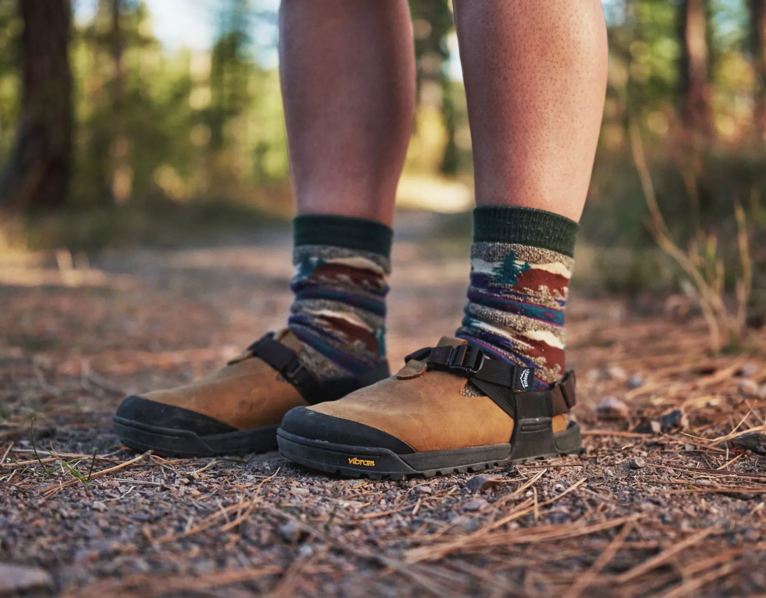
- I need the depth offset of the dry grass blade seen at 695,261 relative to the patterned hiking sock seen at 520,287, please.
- ~0.462 m
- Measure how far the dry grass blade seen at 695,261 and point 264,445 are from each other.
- ~0.685 m
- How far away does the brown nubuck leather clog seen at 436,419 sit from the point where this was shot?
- ~0.833 m
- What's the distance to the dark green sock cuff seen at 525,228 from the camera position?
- ~0.852 m
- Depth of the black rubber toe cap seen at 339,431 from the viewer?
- ~0.812 m
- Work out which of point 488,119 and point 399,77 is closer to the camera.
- point 488,119
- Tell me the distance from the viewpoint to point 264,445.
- ~0.916 m
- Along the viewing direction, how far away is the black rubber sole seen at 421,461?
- ~0.818 m
